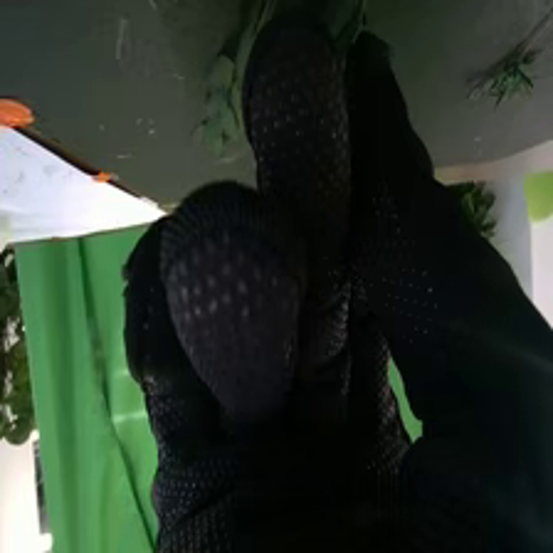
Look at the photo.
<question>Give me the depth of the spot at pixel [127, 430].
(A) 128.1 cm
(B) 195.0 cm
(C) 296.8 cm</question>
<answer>(A)</answer>
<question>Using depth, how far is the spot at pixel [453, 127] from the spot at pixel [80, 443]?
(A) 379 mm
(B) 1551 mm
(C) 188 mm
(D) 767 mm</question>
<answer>(B)</answer>
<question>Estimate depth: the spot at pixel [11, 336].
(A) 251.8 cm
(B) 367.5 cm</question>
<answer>(A)</answer>
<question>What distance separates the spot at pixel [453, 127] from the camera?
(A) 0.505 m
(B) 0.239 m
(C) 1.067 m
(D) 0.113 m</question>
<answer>(B)</answer>
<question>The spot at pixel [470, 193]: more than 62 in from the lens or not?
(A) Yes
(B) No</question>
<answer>(A)</answer>
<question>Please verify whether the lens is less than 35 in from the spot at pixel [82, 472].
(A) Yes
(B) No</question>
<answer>(B)</answer>
